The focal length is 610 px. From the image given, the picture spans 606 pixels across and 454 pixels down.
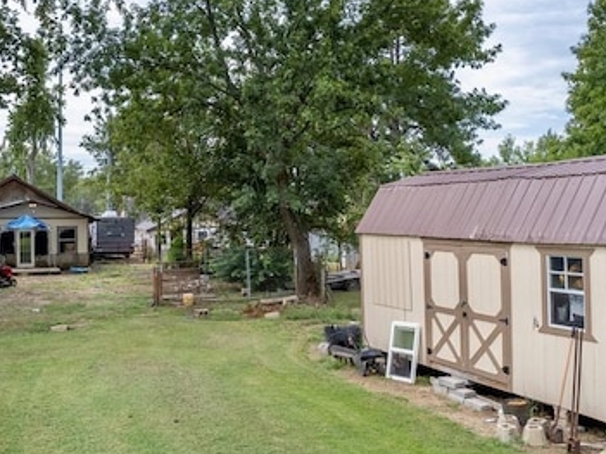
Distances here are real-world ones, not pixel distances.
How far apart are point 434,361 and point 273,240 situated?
10876 millimetres

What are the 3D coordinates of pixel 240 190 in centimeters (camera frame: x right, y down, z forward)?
(-173, -101, 1679)

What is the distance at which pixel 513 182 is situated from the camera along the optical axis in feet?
24.4

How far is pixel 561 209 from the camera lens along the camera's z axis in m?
6.55

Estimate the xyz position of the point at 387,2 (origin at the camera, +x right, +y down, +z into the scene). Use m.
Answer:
(2.15, -5.72, 15.36)

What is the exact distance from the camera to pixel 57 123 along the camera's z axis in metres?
15.6

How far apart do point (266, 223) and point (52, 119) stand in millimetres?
6540

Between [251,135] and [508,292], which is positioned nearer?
[508,292]

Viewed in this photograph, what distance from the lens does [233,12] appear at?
14859mm

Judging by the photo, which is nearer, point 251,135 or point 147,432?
point 147,432

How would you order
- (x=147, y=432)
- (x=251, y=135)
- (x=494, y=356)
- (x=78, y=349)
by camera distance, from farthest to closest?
1. (x=251, y=135)
2. (x=78, y=349)
3. (x=494, y=356)
4. (x=147, y=432)

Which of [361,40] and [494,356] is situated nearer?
[494,356]

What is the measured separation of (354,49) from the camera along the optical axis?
14.8 m

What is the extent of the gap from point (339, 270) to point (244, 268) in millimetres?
5170

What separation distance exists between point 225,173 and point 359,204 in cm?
422

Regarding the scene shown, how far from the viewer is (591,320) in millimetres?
6109

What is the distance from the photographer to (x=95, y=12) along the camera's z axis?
14826 millimetres

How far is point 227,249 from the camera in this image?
19404mm

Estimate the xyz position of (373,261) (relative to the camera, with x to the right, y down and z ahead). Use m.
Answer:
(1.13, 0.55, 9.68)

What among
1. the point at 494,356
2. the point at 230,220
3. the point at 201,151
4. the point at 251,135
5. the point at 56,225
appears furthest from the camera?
the point at 56,225

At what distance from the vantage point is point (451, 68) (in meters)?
16.8

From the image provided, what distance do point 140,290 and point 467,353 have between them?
12.8 metres

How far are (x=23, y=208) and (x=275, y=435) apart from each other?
21.7 m
